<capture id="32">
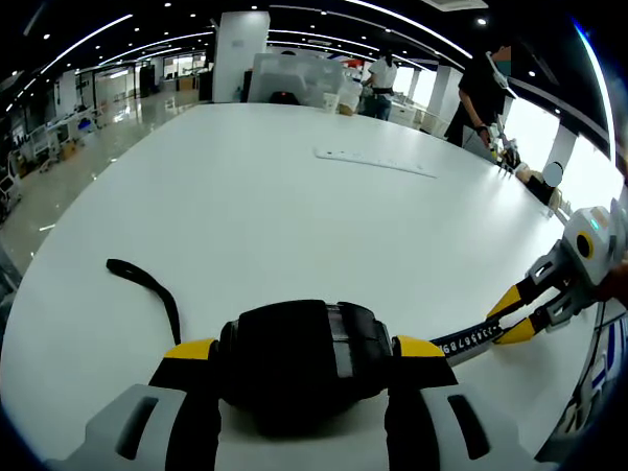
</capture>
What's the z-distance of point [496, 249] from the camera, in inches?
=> 12.1 in
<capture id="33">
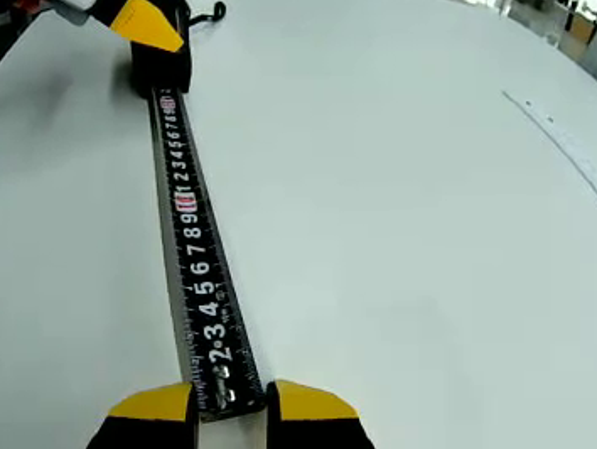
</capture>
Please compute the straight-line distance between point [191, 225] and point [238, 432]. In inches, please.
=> 3.7 in
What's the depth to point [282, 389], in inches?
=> 3.9 in
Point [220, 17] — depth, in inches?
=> 14.4 in
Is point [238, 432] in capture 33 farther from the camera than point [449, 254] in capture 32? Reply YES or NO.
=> NO
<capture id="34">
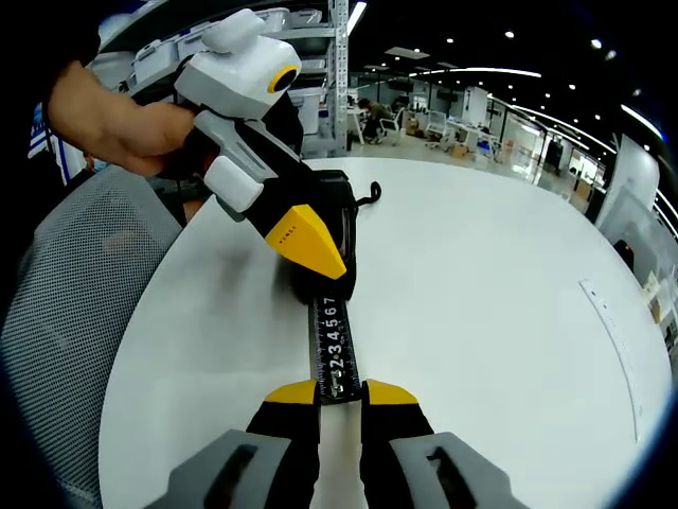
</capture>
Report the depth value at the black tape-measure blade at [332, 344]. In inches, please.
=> 5.1 in
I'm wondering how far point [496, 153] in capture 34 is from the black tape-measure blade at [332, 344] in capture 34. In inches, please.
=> 209.1 in
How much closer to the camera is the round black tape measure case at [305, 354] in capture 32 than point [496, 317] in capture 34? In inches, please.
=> 3.8 in
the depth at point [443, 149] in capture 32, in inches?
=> 31.9 in
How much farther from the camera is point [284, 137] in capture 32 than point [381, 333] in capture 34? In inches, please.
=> 13.1 in
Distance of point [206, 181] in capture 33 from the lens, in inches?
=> 7.7 in
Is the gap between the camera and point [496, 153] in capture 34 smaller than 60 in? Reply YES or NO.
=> NO
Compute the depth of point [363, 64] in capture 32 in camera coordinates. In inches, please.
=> 183.4 in
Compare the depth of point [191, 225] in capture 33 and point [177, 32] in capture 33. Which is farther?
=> Point [177, 32] in capture 33
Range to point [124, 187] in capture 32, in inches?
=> 10.5 in
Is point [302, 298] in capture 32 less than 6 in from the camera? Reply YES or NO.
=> NO
